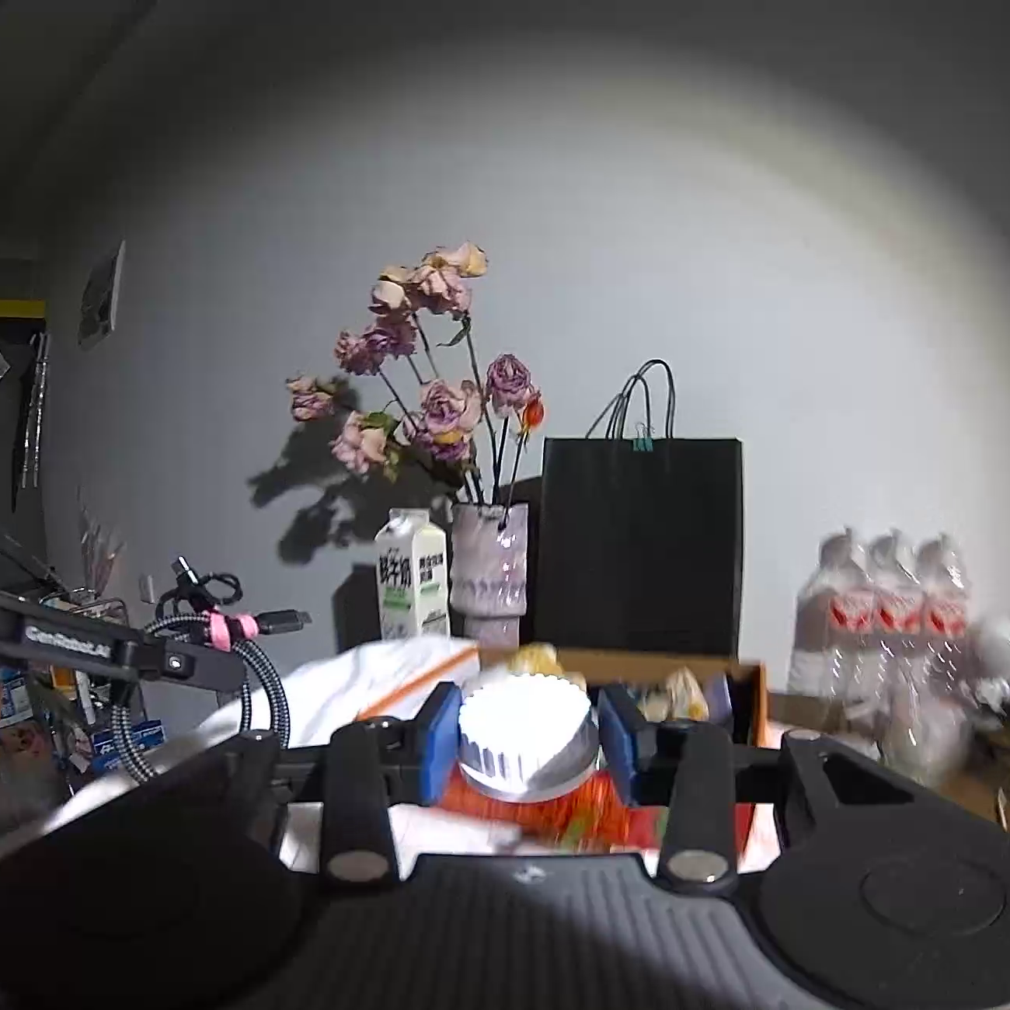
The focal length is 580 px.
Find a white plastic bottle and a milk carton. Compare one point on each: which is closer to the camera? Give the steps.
White plastic bottle: pixel (837, 569), depth: about 64.8 cm
Milk carton: pixel (410, 545), depth: about 73.3 cm
Compare the depths: 64.8 < 73.3
Closer to the camera: white plastic bottle
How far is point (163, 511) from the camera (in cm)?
133.1
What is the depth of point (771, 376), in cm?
64.8
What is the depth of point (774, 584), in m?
0.69
